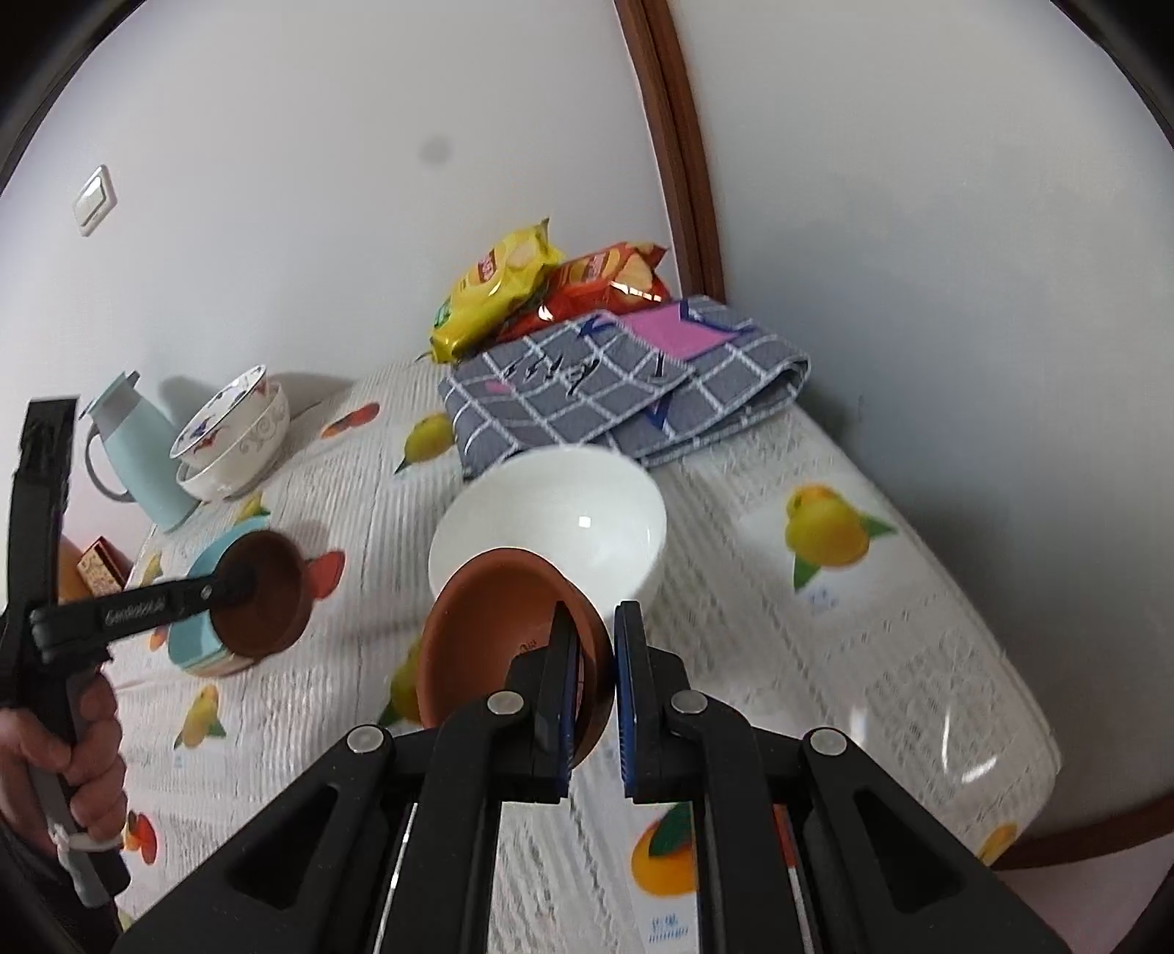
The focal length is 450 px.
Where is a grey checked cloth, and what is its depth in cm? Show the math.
Position in the image: (569, 382)
Opposite edges: (453, 423), (661, 353)
Size in the image = sqrt((661 - 453)^2 + (423 - 353)^2) = 219 px
Real size: about 17.1 cm
Depth = focal length * real size / size in the image = 450 * 17.1 / 219 = 35.1 cm
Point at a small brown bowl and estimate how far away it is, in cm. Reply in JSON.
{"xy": [266, 624], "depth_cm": 18.1}
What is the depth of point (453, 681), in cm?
11.8
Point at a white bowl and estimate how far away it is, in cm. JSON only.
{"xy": [580, 508], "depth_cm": 25.9}
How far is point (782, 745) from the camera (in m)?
0.069
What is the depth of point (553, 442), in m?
0.301
